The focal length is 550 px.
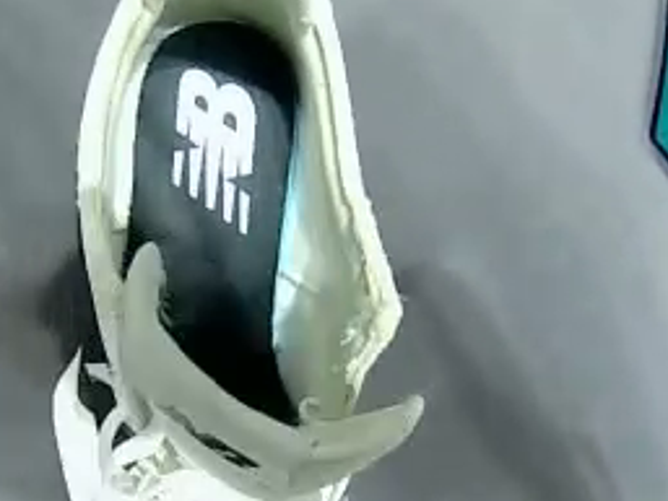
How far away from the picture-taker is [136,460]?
0.485ft

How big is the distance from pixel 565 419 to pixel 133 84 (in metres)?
0.28

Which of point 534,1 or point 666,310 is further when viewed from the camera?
point 666,310

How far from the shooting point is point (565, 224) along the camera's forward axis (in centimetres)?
29.5

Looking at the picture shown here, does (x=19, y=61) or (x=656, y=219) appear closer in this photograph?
(x=19, y=61)

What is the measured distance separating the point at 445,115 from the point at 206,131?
132 mm

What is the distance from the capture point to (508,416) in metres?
0.28

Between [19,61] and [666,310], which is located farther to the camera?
[666,310]

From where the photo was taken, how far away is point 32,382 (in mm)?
203

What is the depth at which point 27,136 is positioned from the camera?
0.21m

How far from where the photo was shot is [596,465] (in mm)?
308

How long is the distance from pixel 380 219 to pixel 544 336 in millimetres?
116

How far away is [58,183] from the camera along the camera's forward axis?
210 millimetres

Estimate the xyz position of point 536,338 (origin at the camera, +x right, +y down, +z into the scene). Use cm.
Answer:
(11.3, 4.3, 28.7)

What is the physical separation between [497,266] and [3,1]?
269 millimetres

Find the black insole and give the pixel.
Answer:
(209, 214)

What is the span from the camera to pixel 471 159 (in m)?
0.27

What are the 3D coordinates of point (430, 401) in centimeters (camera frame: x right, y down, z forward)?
(4.9, 7.2, 26.4)
